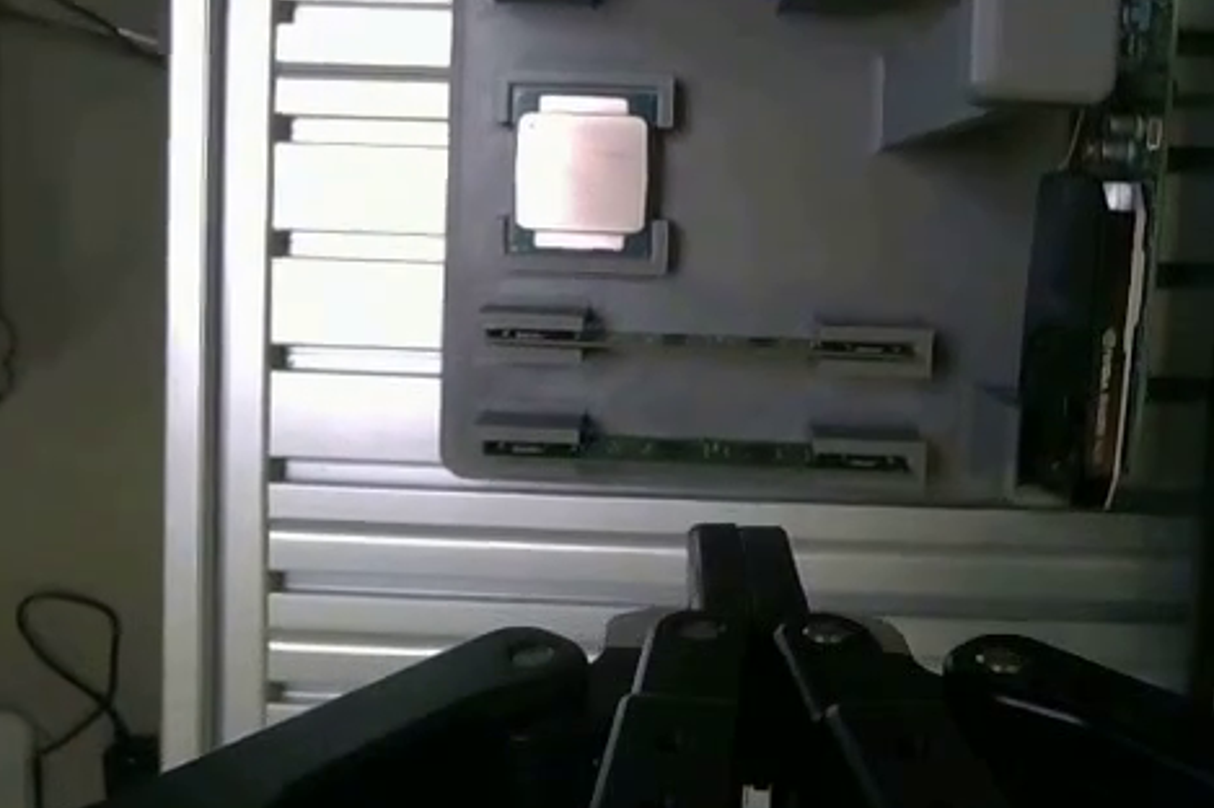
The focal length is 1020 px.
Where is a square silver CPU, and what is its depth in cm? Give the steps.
Position in the image: (583, 172)
Edge pixels: (578, 250), (586, 100)
Size in the image = sqrt((586 - 578)**2 + (250 - 100)**2) = 150 px
Actual size ~ 4.8 cm
Depth = focal length * actual size / size in the image = 1020 * 4.8 / 150 = 32.6 cm
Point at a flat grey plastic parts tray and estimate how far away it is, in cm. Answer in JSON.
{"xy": [733, 135], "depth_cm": 33.9}
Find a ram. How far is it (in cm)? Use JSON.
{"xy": [705, 451], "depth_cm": 34.4}
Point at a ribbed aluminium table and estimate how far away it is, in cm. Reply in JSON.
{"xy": [348, 29], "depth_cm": 35.0}
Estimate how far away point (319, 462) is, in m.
0.36
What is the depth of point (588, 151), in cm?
32.7
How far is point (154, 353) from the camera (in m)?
1.20
